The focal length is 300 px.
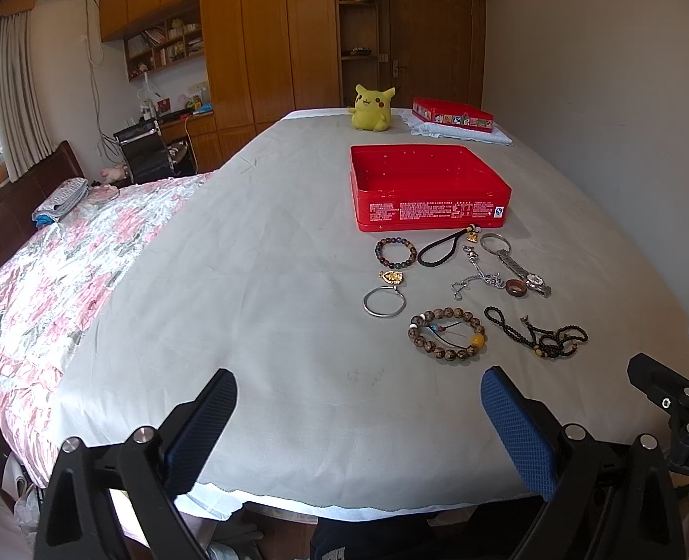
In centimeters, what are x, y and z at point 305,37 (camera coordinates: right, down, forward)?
(-32.2, -182.7, 173.1)

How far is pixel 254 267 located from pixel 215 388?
321 mm

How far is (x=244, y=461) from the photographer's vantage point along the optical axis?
0.714ft

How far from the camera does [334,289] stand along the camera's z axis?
358 mm

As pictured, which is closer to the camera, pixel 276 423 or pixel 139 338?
pixel 276 423

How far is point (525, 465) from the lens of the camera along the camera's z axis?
6.6cm

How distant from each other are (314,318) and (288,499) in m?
0.191

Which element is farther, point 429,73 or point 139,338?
point 429,73

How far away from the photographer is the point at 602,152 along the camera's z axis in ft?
3.026

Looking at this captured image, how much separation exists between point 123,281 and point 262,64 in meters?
2.268

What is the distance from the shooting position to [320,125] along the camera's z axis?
98.8cm

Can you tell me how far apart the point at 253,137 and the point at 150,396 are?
2528 millimetres

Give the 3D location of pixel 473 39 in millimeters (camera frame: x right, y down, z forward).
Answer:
(1180, -2279, 1981)

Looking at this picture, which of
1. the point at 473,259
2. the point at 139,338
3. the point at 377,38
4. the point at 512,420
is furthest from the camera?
the point at 377,38

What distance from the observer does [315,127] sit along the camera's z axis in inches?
38.06

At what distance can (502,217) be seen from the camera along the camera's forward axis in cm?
43.6

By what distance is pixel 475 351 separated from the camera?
0.886ft

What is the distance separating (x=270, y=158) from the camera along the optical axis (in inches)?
28.94

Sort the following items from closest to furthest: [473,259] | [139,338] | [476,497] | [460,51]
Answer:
1. [476,497]
2. [139,338]
3. [473,259]
4. [460,51]

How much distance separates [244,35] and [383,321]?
2.538 m

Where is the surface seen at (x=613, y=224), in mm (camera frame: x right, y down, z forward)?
(593, -128, 464)

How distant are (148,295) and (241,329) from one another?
181 millimetres
